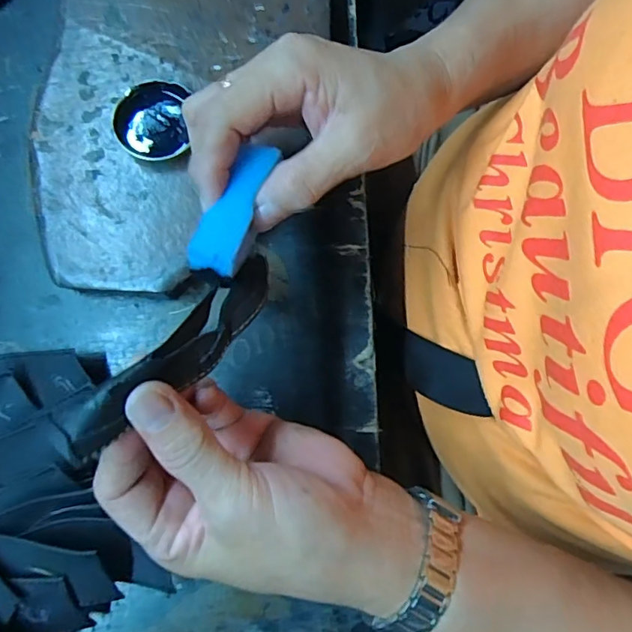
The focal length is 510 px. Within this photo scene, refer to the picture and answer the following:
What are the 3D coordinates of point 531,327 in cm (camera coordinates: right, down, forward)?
(10.1, 0.5, 23.4)

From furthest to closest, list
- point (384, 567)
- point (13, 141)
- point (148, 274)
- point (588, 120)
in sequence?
point (13, 141), point (148, 274), point (384, 567), point (588, 120)

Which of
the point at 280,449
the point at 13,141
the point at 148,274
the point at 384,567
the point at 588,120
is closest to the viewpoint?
the point at 588,120

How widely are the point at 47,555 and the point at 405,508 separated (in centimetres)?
17.2

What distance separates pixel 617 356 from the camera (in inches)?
6.93

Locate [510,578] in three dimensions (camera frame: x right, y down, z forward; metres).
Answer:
(0.088, 0.115, 0.239)

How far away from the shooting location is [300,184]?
21.8cm

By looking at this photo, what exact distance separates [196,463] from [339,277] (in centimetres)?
14.5

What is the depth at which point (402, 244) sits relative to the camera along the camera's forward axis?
356mm

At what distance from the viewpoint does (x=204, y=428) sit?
20.4 centimetres

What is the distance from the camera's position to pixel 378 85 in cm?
21.0

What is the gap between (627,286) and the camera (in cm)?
17.4

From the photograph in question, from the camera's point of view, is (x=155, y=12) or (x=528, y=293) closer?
(x=528, y=293)

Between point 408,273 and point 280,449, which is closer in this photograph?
point 280,449

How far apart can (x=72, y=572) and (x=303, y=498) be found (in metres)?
0.139

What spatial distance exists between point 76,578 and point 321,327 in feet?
0.558

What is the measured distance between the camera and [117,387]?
0.634 ft

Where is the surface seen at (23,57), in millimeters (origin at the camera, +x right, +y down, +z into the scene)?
(-193, -172, 335)

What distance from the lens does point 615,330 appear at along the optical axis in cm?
17.6

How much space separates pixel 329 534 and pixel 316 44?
0.200m

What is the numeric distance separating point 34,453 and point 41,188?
0.478ft

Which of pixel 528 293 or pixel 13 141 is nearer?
pixel 528 293

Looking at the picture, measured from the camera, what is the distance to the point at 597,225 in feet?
0.601
